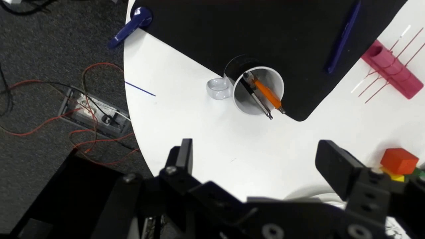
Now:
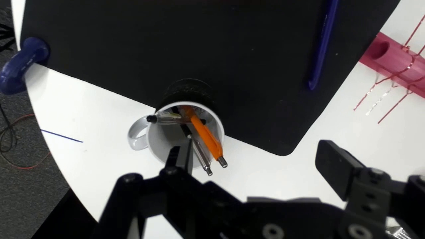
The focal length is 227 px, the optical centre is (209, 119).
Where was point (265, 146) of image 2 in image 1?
[288, 112]
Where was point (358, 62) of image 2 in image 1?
[360, 58]
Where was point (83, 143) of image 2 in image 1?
[155, 97]
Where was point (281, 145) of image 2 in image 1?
[299, 113]
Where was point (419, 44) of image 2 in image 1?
[398, 50]
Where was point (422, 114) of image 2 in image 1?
[392, 100]
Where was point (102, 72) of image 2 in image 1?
[187, 42]
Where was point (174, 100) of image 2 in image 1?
[254, 66]
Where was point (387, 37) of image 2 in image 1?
[380, 43]
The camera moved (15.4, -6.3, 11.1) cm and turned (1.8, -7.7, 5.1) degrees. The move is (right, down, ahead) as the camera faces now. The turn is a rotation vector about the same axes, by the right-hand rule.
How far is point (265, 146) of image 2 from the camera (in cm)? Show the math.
Match in image 1: (288, 112)
Lens distortion: small
With the camera's turn undone = (288, 112) rotated by (-1.8, 7.7, -5.1) degrees = (323, 110)
Parallax in x = 323 − 265 = 58 px
Pixels from centre = 323 − 209 = 114 px
Depth = (focal length × move right − pixels from centre × move ahead) ÷ parallax = (227 × 15.4 − 114 × 11.1) ÷ 58 = (3495.8 − 1265.4) ÷ 58 = 2230.4 ÷ 58 = 38.5 cm
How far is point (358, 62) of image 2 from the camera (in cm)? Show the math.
Match in image 1: (360, 58)
Lens distortion: small
With the camera's turn undone = (360, 58) rotated by (-1.8, 7.7, -5.1) degrees = (400, 44)
Parallax in x = 400 − 358 = 42 px
Pixels from centre = 400 − 209 = 191 px
Depth = (focal length × move right − pixels from centre × move ahead) ÷ parallax = (227 × 15.4 − 191 × 11.1) ÷ 42 = (3495.8 − 2120.1) ÷ 42 = 1375.7 ÷ 42 = 32.8 cm
